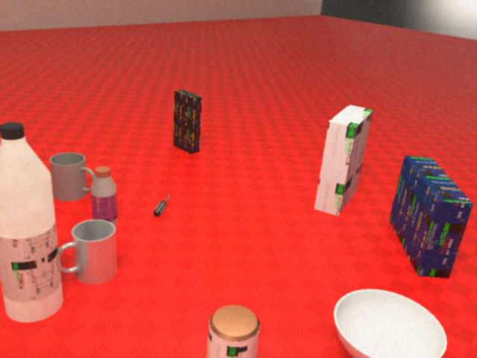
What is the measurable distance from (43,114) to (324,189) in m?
1.050

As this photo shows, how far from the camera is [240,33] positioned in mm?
3760

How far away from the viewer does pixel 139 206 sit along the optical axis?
1.104m

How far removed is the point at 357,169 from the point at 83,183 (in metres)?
0.677

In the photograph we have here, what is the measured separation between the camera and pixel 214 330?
1.946ft

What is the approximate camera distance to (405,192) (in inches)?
41.30

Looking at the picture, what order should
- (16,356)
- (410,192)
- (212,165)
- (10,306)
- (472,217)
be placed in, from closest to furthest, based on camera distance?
(16,356)
(10,306)
(410,192)
(472,217)
(212,165)

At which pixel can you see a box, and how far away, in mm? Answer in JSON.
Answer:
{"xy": [428, 216], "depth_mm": 911}

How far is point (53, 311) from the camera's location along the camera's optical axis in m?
0.762

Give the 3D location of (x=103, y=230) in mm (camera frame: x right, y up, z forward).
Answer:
(-251, -95, 873)

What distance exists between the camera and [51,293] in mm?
746

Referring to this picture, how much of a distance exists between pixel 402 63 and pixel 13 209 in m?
2.948

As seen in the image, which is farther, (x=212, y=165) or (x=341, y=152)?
(x=212, y=165)

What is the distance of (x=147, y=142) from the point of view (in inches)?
58.34

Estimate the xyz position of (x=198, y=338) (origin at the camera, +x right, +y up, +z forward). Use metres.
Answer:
(-0.063, -0.251, 0.742)

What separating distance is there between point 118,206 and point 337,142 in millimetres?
527

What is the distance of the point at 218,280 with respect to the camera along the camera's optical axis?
2.883 ft

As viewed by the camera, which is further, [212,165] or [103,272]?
[212,165]
